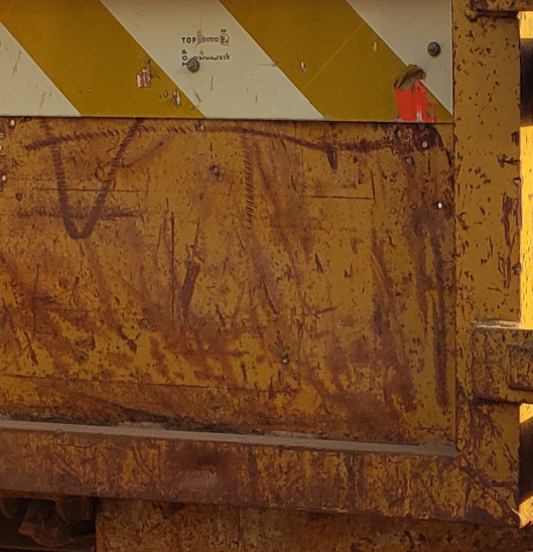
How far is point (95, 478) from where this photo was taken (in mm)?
2098

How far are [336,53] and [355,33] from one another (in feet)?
0.12

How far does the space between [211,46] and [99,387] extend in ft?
1.73

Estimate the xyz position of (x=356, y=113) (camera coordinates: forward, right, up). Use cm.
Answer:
(196, 12, 22)

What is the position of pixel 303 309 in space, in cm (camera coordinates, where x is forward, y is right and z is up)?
(202, 5, -5)

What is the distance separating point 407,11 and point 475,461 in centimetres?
62

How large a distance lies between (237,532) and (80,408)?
0.30 metres

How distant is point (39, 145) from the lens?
212 cm

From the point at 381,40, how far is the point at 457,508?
25.4 inches

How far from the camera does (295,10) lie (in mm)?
1972

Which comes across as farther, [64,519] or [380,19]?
[64,519]

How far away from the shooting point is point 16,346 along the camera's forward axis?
2171mm

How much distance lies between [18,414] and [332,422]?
0.49 metres

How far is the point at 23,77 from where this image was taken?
2115mm

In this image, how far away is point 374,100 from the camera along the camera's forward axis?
194 cm

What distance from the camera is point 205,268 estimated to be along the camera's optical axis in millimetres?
2058

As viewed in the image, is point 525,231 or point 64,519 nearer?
point 525,231

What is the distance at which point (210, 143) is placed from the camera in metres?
2.03

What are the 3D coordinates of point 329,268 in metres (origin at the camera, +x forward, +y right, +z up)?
(2.00, 0.09, 0.01)

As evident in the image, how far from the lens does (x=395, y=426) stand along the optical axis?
200 centimetres
